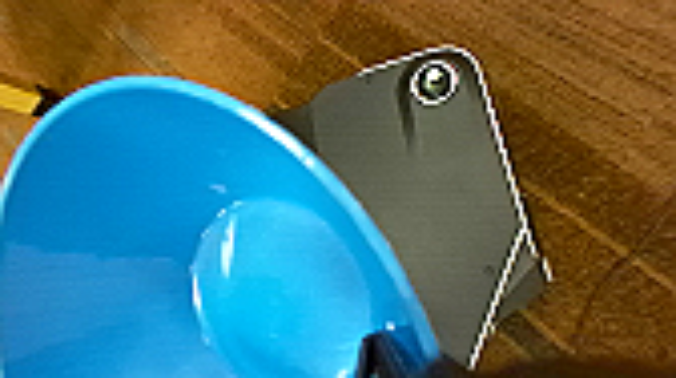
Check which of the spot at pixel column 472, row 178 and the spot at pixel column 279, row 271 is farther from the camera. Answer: spot at pixel column 472, row 178
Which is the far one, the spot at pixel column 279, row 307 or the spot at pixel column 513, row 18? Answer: spot at pixel column 513, row 18
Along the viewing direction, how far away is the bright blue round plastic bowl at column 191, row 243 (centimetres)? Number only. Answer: 18.5
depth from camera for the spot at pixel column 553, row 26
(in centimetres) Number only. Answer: 64.2
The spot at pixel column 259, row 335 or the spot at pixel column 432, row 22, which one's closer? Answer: spot at pixel column 259, row 335
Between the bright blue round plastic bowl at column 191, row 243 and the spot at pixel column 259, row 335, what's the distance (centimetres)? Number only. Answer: 5.8
